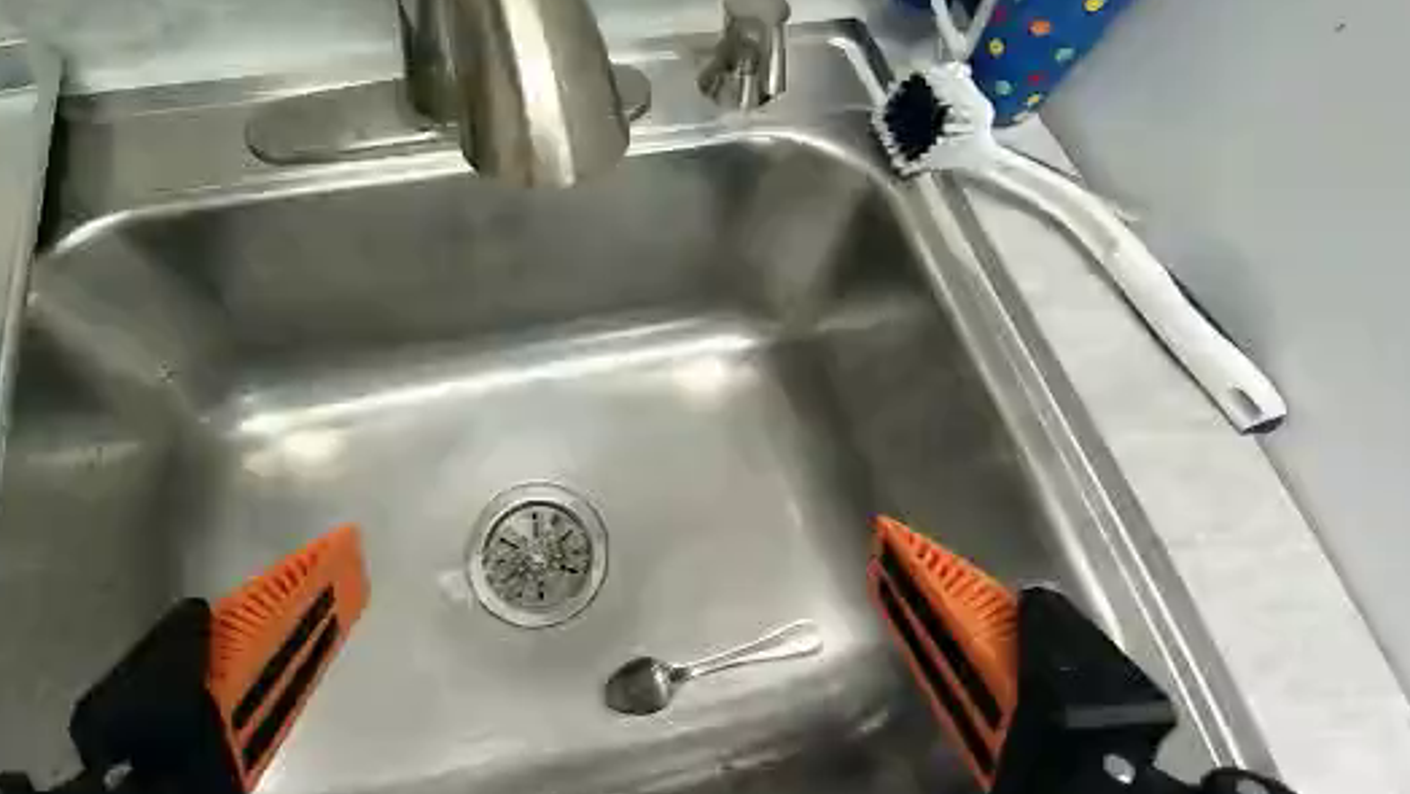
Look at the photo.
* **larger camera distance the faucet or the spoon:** spoon
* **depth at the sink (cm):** 55.8
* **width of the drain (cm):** 11.0
